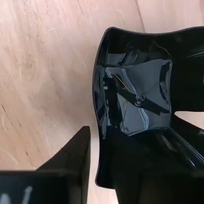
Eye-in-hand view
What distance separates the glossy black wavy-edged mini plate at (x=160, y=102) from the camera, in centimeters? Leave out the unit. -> 11.4
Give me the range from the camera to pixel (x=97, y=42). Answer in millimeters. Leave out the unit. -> 112
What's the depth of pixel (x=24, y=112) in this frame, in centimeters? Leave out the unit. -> 10.5
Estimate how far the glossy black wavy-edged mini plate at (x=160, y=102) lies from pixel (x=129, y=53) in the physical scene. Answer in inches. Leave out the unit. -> 1.4
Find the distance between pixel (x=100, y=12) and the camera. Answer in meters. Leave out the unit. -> 0.109
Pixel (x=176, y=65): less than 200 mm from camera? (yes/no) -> yes
